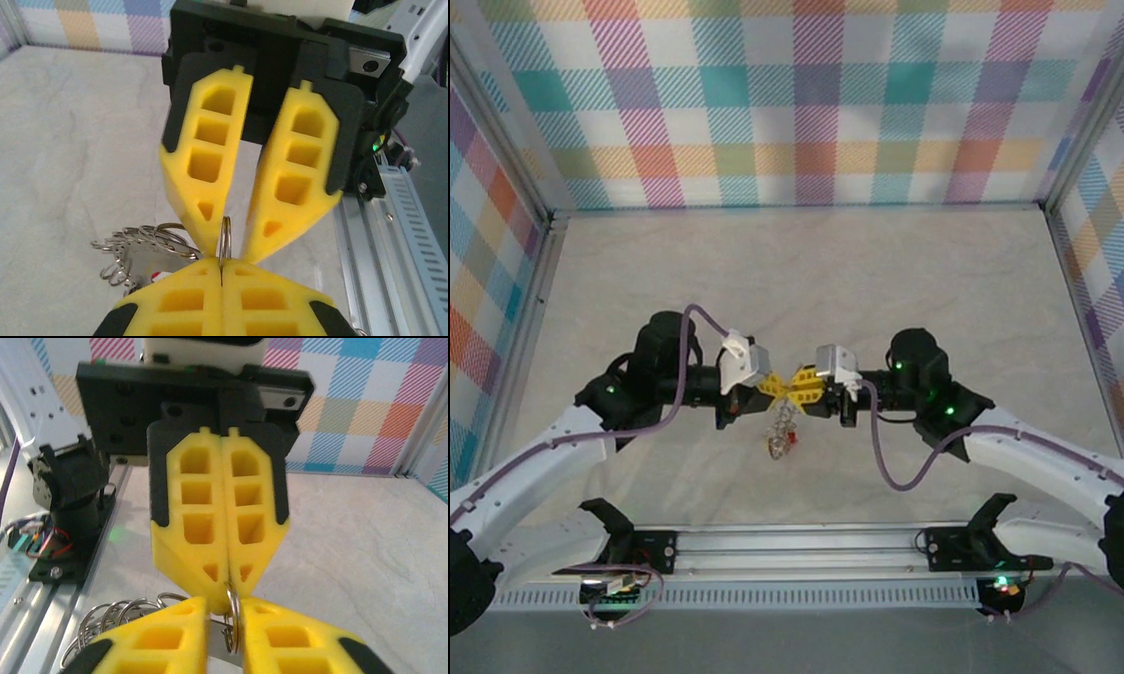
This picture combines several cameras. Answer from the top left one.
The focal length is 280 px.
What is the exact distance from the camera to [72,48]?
2.383 feet

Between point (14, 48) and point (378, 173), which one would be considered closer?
point (378, 173)

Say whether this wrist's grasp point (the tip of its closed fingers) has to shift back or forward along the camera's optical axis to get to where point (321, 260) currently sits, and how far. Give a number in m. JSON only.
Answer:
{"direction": "forward", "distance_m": 0.236}

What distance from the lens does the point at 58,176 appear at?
0.405 meters

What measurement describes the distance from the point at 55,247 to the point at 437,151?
0.598 meters

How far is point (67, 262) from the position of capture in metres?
0.318

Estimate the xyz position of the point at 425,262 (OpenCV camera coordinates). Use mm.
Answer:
(250, 113, 331)

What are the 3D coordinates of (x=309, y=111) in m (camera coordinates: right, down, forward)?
(0.031, -0.020, 0.094)

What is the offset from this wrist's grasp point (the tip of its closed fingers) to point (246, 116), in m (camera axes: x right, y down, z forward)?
(0.013, -0.062, 0.046)

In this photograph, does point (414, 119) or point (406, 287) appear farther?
point (414, 119)

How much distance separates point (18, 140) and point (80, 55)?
30.9 centimetres

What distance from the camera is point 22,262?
1.039ft

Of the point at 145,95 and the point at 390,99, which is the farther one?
the point at 145,95

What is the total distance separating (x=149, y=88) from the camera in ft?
1.880

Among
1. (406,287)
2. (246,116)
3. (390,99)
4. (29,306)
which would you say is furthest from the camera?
(390,99)

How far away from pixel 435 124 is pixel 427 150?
0.288ft

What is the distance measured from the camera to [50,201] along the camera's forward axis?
1.232 ft

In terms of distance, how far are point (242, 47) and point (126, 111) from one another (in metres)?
0.457

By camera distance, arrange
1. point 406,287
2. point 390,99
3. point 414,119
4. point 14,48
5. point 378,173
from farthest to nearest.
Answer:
1. point 14,48
2. point 414,119
3. point 378,173
4. point 390,99
5. point 406,287

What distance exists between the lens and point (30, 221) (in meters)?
0.354

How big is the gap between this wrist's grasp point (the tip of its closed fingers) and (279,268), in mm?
252

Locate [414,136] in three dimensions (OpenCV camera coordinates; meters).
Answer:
(0.350, -0.059, 0.489)

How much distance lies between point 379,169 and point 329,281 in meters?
0.217

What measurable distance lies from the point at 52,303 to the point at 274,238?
1.001ft

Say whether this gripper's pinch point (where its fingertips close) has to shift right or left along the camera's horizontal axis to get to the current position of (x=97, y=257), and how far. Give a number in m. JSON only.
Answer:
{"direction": "left", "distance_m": 0.147}

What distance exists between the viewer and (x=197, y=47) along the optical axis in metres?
0.113

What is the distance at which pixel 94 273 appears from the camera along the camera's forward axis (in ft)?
1.022
